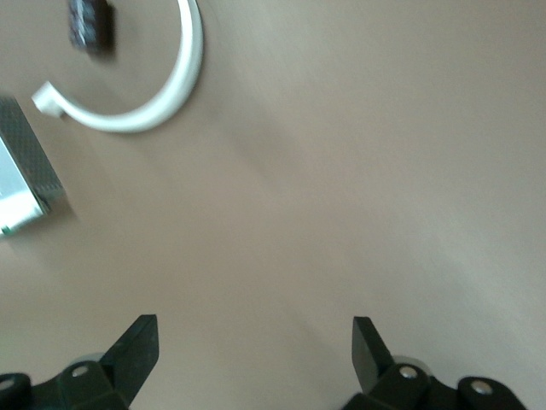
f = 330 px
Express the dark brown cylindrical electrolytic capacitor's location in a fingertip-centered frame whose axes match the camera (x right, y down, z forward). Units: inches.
(-6.0, -9.0, 4.8)
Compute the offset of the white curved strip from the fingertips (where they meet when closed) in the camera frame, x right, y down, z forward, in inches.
(-8.2, -6.5, 6.0)
